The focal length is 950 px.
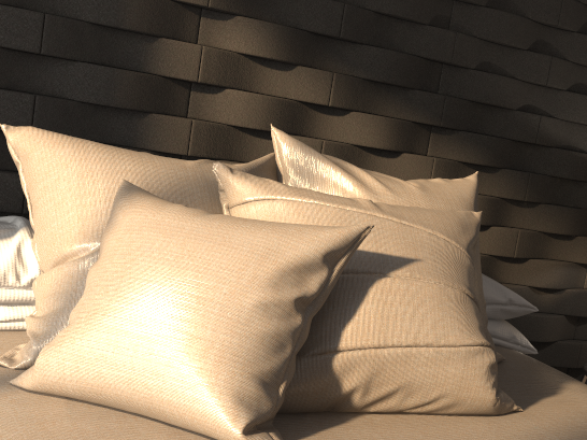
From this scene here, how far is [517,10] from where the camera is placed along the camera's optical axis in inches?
121

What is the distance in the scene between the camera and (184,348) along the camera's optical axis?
1.57 meters

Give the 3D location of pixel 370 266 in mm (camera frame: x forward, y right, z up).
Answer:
(1844, 150, -90)

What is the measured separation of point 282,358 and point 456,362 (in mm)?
400

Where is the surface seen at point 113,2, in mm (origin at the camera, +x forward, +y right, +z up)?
(2507, -444, 545)

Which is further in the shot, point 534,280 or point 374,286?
point 534,280

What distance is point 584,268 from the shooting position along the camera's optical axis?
3.41m

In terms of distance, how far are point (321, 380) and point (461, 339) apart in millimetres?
302

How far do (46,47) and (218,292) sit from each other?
1.11 meters

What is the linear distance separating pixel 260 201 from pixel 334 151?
935 millimetres

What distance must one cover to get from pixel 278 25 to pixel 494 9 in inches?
29.7

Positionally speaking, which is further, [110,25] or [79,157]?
[110,25]

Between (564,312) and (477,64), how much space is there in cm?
99

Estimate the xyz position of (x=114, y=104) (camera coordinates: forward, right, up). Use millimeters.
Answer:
(2546, -452, 293)

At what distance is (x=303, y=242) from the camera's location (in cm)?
169

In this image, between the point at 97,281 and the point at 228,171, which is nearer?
the point at 97,281

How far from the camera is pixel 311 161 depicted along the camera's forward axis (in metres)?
2.27

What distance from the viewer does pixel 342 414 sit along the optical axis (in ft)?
5.93

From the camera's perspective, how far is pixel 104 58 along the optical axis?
8.37 ft

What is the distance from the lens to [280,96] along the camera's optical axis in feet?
9.09

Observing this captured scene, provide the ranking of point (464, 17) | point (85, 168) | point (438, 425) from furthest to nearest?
point (464, 17) → point (85, 168) → point (438, 425)

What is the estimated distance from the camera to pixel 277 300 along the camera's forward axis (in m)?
1.63

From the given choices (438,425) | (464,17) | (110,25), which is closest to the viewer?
(438,425)
